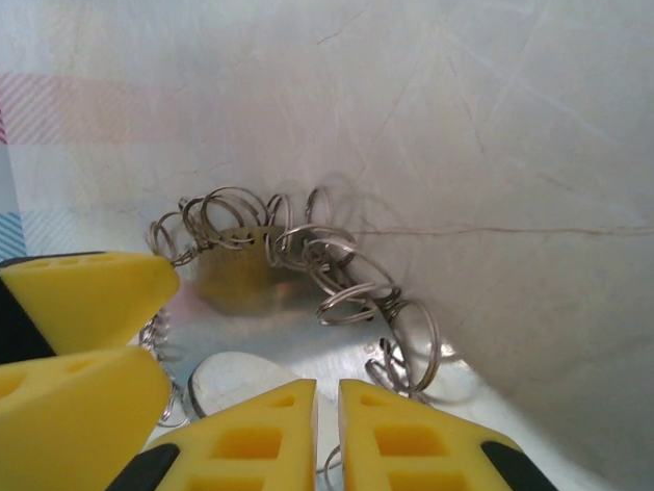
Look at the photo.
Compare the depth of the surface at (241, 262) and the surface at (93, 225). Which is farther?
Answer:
the surface at (93, 225)
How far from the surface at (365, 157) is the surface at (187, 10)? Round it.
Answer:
4 inches
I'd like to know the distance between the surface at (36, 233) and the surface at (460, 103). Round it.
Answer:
19 inches
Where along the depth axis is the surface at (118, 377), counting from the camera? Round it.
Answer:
3 inches
